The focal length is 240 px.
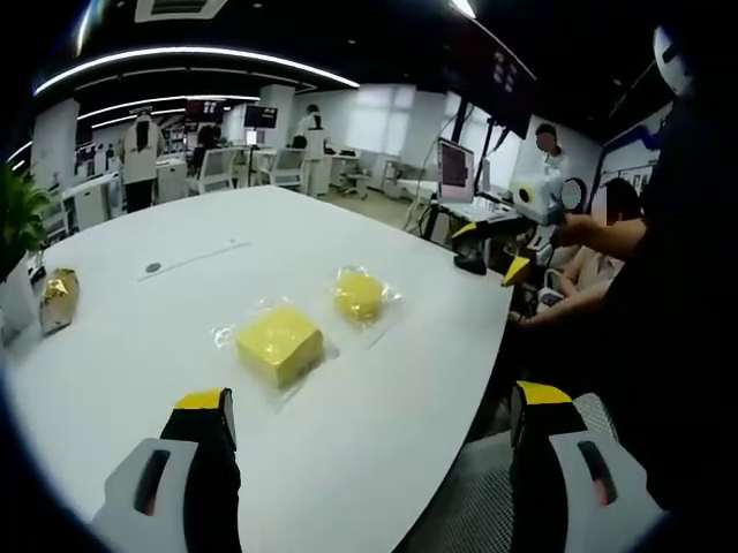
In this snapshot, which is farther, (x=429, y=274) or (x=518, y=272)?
(x=429, y=274)

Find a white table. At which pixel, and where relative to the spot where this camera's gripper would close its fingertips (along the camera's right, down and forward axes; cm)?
(174, 324), offset (-30.4, 2.2, 15.3)

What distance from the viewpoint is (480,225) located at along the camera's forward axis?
377mm

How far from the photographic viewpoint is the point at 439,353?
1.157ft

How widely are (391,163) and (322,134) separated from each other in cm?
201.4

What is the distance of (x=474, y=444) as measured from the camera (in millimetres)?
216

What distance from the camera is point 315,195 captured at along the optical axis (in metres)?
3.948

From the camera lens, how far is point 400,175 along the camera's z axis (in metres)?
4.793

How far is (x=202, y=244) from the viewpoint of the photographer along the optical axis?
49.6 cm

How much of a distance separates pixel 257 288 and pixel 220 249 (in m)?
0.200

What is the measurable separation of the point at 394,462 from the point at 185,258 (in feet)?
1.815

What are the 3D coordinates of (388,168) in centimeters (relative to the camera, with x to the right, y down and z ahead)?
(30.2, -232.2, 487.7)

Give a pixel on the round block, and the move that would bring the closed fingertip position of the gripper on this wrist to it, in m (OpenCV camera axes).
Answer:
(359, 294), offset (-0.021, -0.023, 0.257)

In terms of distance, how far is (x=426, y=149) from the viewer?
14.735 ft

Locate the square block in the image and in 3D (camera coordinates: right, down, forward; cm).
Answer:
(277, 342), at (-11.1, 7.6, 25.9)

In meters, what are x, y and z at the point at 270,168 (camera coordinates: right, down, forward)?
(-1.309, -1.369, 2.675)

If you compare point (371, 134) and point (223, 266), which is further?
point (371, 134)

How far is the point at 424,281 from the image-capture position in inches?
21.22

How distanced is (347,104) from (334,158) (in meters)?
1.869

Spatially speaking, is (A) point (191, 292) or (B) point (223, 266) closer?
(A) point (191, 292)
